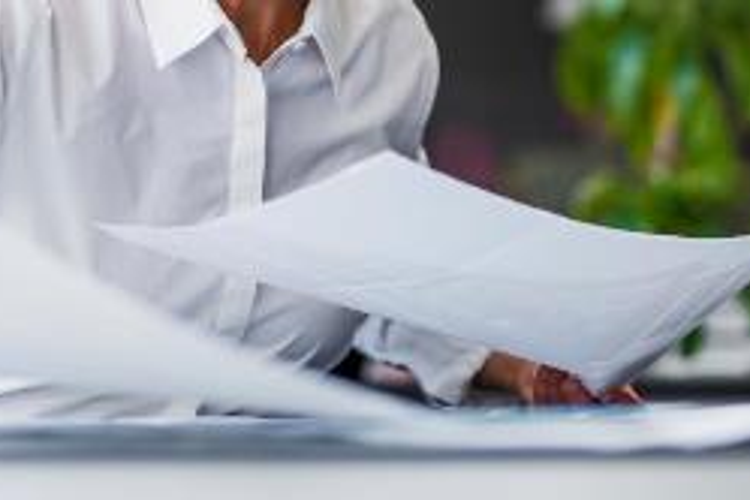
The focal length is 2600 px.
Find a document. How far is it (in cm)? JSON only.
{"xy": [480, 263], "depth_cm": 148.3}
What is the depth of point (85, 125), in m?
2.146
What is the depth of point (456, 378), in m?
2.145
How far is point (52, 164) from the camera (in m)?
2.162
